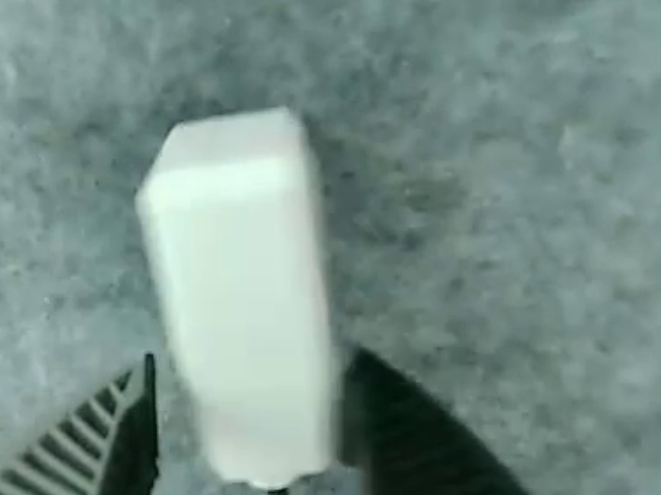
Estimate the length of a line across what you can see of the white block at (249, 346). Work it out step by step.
True size ≈ 5.7 cm
Edges: (216, 117), (270, 488)
Size in the image = √((270 − 216)² + (488 − 117)²) = 375 px
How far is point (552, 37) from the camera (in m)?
0.124
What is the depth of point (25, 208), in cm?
12.9
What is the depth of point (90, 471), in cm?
9.6
